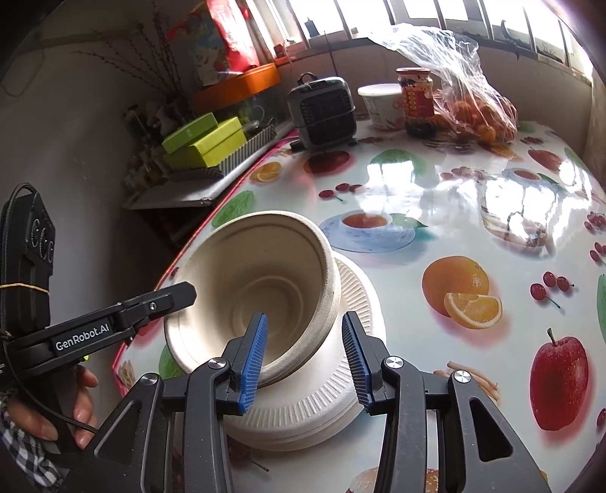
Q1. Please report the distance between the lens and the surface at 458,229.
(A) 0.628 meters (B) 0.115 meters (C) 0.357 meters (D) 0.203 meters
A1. (D) 0.203 meters

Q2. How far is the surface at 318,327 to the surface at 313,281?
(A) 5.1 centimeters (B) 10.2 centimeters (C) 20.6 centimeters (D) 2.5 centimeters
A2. (A) 5.1 centimeters

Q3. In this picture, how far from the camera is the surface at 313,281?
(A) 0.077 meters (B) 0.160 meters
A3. (B) 0.160 meters

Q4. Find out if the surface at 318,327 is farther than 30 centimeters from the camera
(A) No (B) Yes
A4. (A) No

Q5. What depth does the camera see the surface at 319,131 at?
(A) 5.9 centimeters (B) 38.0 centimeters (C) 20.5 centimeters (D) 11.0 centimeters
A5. (B) 38.0 centimeters

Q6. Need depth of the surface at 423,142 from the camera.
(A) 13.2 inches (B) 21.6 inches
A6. (A) 13.2 inches

